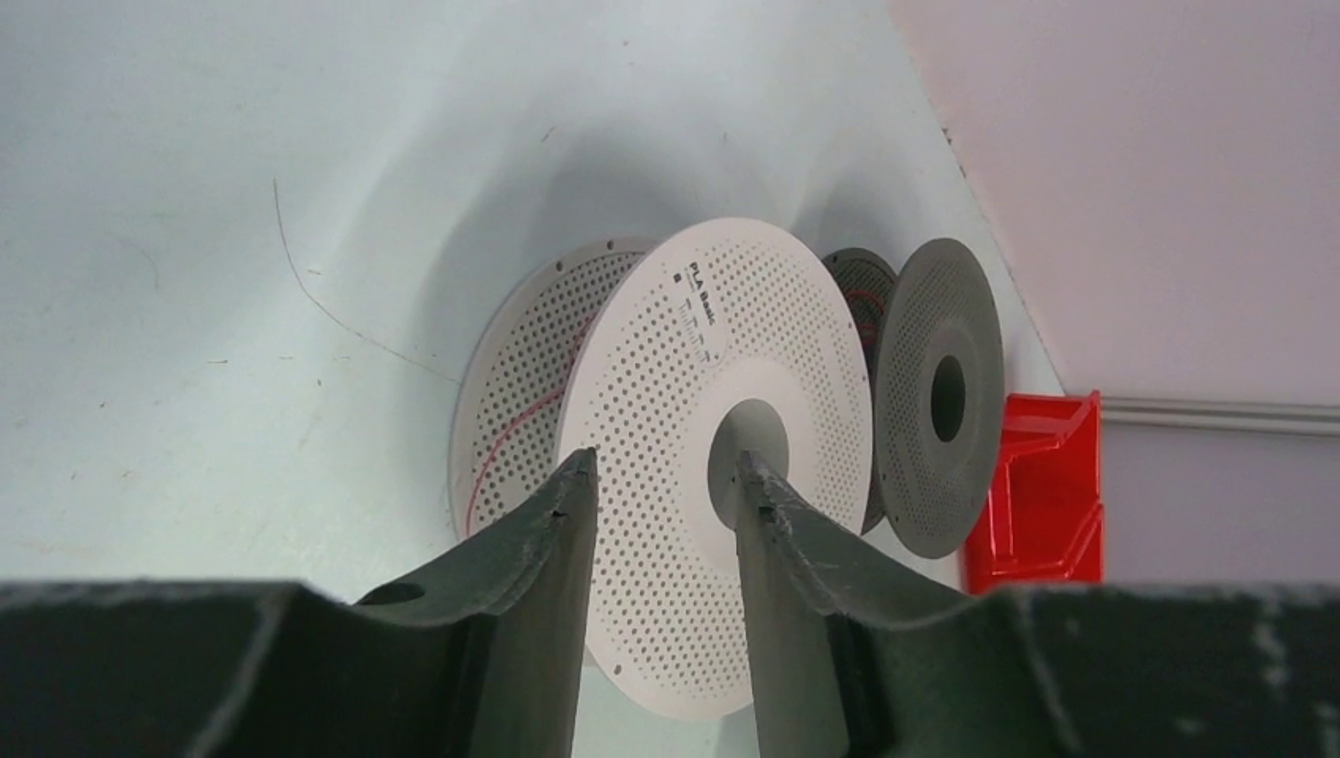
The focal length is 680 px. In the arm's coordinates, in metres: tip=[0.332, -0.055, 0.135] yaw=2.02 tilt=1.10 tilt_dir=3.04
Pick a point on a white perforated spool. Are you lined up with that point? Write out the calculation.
White perforated spool: at (662, 375)
Spot straight below the gripper: (406, 433)
Gap right in the picture ≈ 0.063 m
Gap up in the picture ≈ 0.020 m
Picture right, in the arm's axes = (cos(yaw), sin(yaw)) = (cos(2.02), sin(2.02)) = (-0.434, 0.901)
Picture up, in the arm's axes = (-sin(yaw), cos(yaw)) = (-0.901, -0.434)
Move = gap right · picture right + gap up · picture up = 0.063 · (-0.434, 0.901) + 0.020 · (-0.901, -0.434) = (-0.045, 0.048) m
New position = tip + move = (0.332, -0.055) + (-0.045, 0.048) = (0.287, -0.007) m
Length of the move = √((-0.045)² + 0.048²) = 0.066 m
Lined up (within 0.02 m)? 0.066 ≥ 0.02, so no
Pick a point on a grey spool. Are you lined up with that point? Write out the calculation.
Grey spool: at (942, 356)
Spot straight below the gripper: (406, 433)
Gap right in the picture ≈ 0.305 m
Gap up in the picture ≈ 0.031 m
Picture right, in the arm's axes = (cos(yaw), sin(yaw)) = (cos(2.02), sin(2.02)) = (-0.434, 0.901)
Picture up, in the arm's axes = (-sin(yaw), cos(yaw)) = (-0.901, -0.434)
Move = gap right · picture right + gap up · picture up = 0.305 · (-0.434, 0.901) + 0.031 · (-0.901, -0.434) = (-0.160, 0.261) m
New position = tip + move = (0.332, -0.055) + (-0.160, 0.261) = (0.172, 0.206) m
Length of the move = √((-0.160)² + 0.261²) = 0.306 m
Lined up (within 0.02 m)? 0.306 ≥ 0.02, so no
